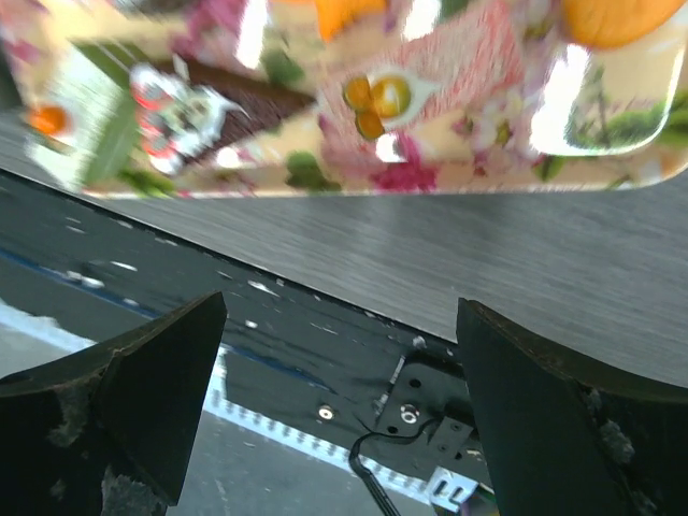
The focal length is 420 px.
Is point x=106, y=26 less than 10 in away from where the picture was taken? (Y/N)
Y
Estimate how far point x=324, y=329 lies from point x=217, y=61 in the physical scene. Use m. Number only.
0.146
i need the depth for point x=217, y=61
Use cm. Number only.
18.7
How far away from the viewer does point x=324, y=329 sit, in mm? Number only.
240
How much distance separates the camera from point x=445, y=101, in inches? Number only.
6.8
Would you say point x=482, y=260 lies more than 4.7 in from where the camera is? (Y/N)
Y
